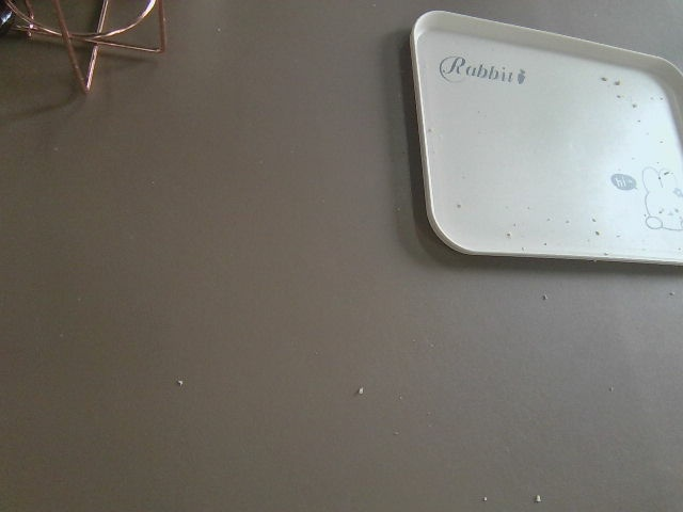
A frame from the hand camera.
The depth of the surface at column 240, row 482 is 11.3in.
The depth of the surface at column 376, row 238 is 14.2in.
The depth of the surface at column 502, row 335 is 14.4in.
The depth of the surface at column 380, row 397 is 12.8in.
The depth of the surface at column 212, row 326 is 12.2in.
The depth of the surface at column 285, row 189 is 13.8in.
